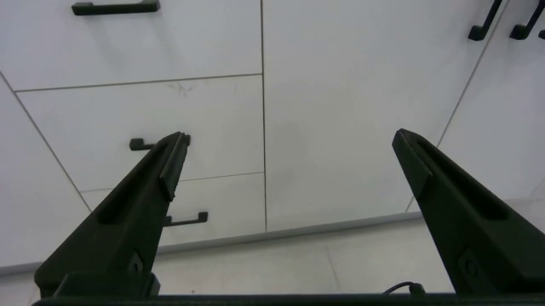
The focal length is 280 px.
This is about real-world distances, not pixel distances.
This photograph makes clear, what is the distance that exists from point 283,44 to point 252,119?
0.455 feet

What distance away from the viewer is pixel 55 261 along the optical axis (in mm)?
68

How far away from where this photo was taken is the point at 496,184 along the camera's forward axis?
0.747 m

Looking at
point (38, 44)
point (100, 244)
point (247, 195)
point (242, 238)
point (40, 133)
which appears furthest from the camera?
point (242, 238)

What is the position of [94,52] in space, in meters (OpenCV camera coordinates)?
(-0.253, -0.152, 0.401)

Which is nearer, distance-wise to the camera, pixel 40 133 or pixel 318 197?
pixel 40 133

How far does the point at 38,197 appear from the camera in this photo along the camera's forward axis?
21.58 inches

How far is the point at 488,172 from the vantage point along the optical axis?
71.1 centimetres

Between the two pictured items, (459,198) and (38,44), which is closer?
(459,198)

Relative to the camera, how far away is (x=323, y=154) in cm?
57.9

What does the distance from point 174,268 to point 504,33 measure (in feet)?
2.852

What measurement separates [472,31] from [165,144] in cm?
54.8

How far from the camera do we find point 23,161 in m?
0.495

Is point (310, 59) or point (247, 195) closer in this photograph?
point (310, 59)

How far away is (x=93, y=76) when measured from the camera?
421mm

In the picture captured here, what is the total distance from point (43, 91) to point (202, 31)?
26.1 cm

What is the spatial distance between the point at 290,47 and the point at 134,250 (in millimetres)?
412

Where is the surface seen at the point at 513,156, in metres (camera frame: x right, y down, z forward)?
(0.600, -0.003, 0.687)

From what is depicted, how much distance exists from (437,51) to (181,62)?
42.6cm

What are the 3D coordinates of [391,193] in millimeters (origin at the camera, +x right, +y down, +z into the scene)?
(300, 89, 696)

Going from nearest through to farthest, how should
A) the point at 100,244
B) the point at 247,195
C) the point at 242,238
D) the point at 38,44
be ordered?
the point at 100,244
the point at 38,44
the point at 247,195
the point at 242,238

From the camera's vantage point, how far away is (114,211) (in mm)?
85

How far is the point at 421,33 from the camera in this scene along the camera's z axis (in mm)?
453
